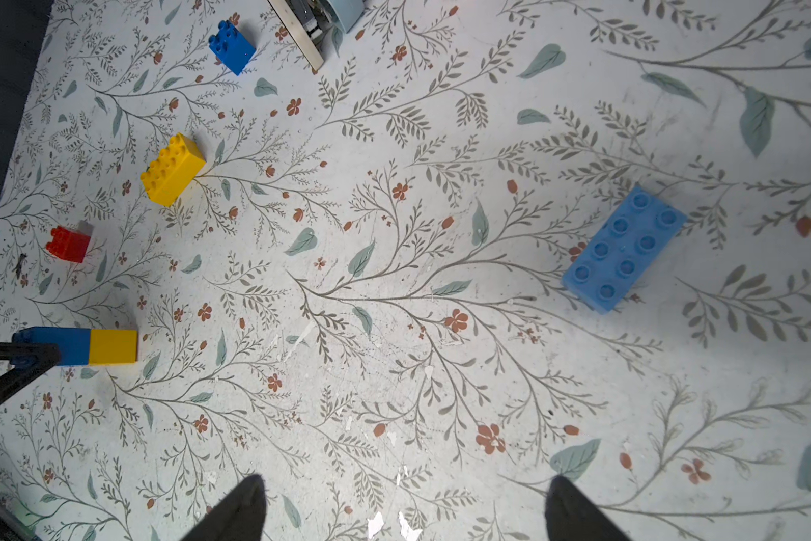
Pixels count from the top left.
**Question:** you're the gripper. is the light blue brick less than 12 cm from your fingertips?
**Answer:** nope

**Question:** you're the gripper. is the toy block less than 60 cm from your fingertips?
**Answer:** yep

